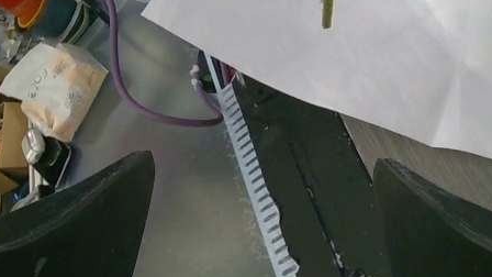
How far forward until the jaws are level with the paper at pixel <471, 40>? (Unit: millimetres) Tell me briefly.
=> Approximately 191 mm.
In image terms, is the paper at pixel <471, 40> left of the end effector? (Y/N)
=> N.
